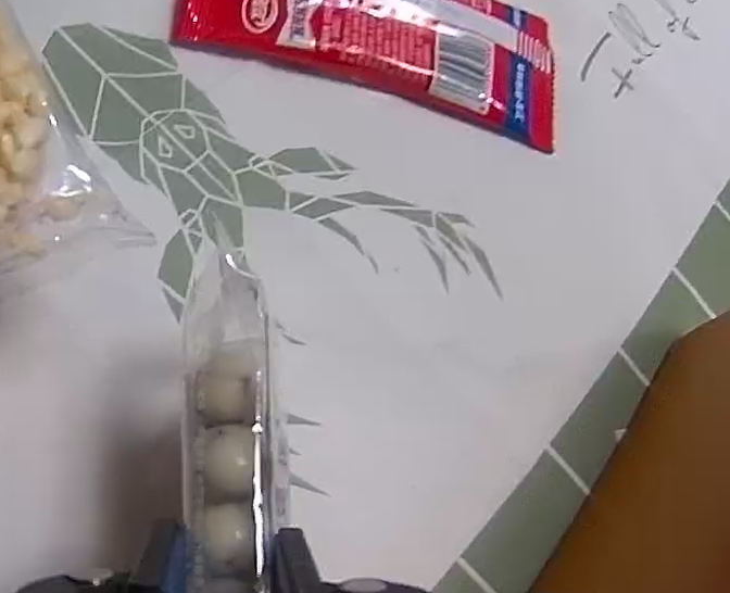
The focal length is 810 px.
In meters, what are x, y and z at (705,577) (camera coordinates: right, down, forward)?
(0.077, 0.060, 0.162)

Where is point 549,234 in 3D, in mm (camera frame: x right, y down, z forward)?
(64, -22, 278)

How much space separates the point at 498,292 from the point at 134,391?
12.0 cm

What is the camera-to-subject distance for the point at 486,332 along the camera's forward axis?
0.256 meters

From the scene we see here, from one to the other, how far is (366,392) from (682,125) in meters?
0.193

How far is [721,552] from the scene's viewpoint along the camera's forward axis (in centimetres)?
16.3

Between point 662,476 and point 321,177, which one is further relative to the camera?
point 321,177

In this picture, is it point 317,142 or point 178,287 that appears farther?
point 317,142

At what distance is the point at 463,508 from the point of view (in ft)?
0.764

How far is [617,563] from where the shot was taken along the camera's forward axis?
0.659 feet

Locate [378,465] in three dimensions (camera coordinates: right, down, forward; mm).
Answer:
(4, 48, 229)

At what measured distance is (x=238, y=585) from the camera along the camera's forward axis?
0.432ft

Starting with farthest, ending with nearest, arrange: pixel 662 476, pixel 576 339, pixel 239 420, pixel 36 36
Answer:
1. pixel 576 339
2. pixel 36 36
3. pixel 662 476
4. pixel 239 420

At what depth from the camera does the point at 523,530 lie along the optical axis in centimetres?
23.7

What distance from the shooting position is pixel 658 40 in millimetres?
342

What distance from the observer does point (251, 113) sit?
25.5cm

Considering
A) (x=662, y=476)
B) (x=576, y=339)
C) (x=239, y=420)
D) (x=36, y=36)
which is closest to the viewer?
(x=239, y=420)

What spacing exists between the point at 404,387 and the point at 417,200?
0.063 metres

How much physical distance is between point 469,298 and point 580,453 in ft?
0.201

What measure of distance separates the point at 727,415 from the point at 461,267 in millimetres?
96

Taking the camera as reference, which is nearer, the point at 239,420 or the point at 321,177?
the point at 239,420

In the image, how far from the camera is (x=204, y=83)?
0.829ft

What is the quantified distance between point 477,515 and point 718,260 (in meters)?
0.153
